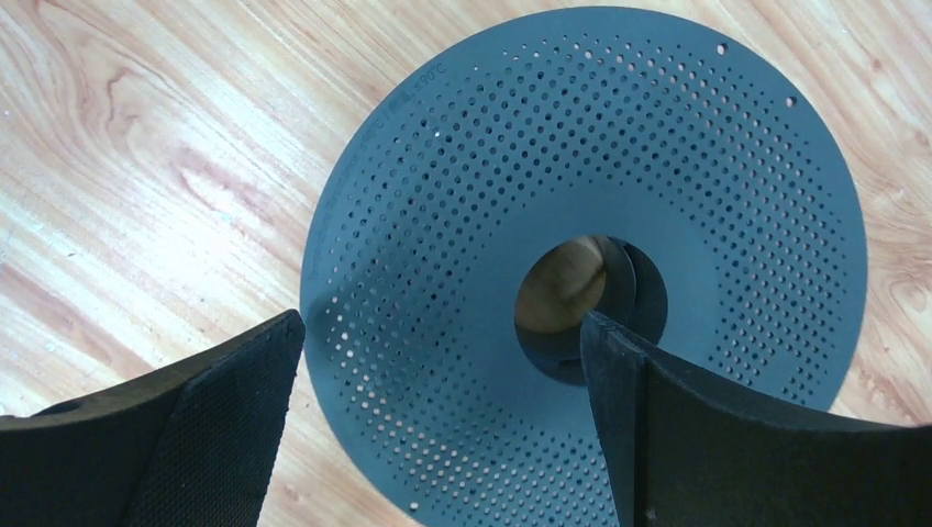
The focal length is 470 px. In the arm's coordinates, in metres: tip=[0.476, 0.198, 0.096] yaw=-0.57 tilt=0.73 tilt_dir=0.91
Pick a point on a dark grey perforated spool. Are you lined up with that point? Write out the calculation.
Dark grey perforated spool: at (597, 121)
Going straight down, the gripper lands at: (441, 314)
Gap right in the picture ≈ 0.050 m
Gap up in the picture ≈ 0.063 m
Picture right, in the arm's axes = (cos(yaw), sin(yaw)) = (cos(-0.57), sin(-0.57)) = (0.842, -0.540)
Picture up, in the arm's axes = (-sin(yaw), cos(yaw)) = (0.540, 0.842)
Move = gap right × picture right + gap up × picture up = 0.050 × (0.842, -0.540) + 0.063 × (0.540, 0.842) = (0.076, 0.026) m
New position = tip + move = (0.476, 0.198) + (0.076, 0.026) = (0.552, 0.224) m
Length of the move = √(0.076² + 0.026²) = 0.080 m
Lined up (within 0.02 m)? 0.080 ≥ 0.02, so no
